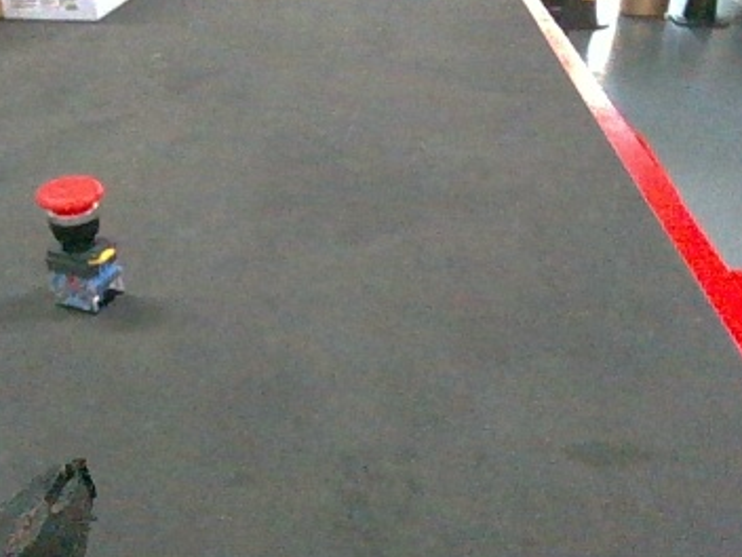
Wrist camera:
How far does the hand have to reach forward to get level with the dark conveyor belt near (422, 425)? ~0.273 m
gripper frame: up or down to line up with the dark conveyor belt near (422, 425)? down
